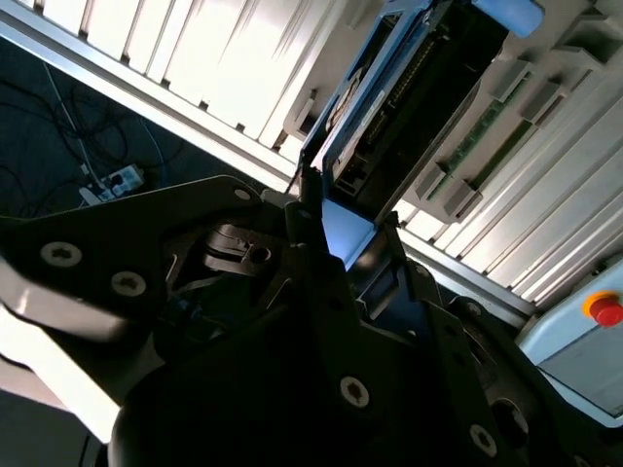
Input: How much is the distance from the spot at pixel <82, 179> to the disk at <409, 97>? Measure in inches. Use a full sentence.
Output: The disk at <409, 97> lies at a distance from the spot at pixel <82, 179> of about 56.0 inches.
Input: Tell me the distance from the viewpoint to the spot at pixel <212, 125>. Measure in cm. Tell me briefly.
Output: The spot at pixel <212, 125> sits 37.6 centimetres from the camera.
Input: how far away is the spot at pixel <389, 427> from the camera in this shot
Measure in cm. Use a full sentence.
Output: Looking through the camera, the spot at pixel <389, 427> is about 6.7 centimetres away.
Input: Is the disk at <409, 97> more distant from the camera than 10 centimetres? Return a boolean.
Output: True
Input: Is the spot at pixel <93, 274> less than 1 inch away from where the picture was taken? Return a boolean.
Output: False
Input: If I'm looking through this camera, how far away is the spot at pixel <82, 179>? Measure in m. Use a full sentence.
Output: The spot at pixel <82, 179> is at a depth of 1.293 metres.
